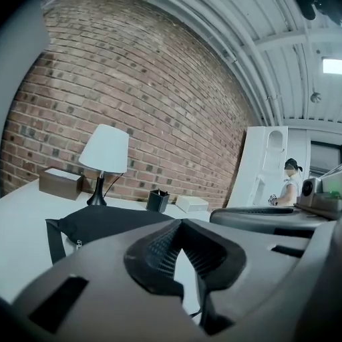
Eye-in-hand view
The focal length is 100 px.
From where the camera is, is pixel 105,184 the more distant one compared to pixel 210,186? True or false?
Answer: false
What is the distance between the camera and pixel 174,215, in millimetres?
Answer: around 612 millimetres
What is the depth value of pixel 234,120, in millimetres?
Answer: around 1054 millimetres
Checking: how far is pixel 240,89 from my camera right now, in millimetres?
Answer: around 1059 millimetres
Less than 2000 millimetres between the lens and pixel 231,87? True or false?
Answer: true
Estimate depth: pixel 234,105. (in millimetres)
Answer: around 1023 millimetres
